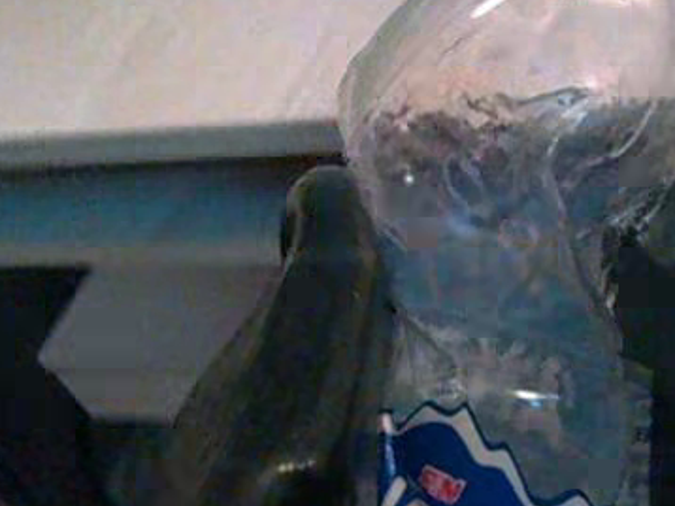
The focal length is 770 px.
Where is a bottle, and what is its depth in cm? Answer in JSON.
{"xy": [523, 104], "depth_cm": 7.8}
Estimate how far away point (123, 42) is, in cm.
29.9
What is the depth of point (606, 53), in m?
0.079
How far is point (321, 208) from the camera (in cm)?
8.5
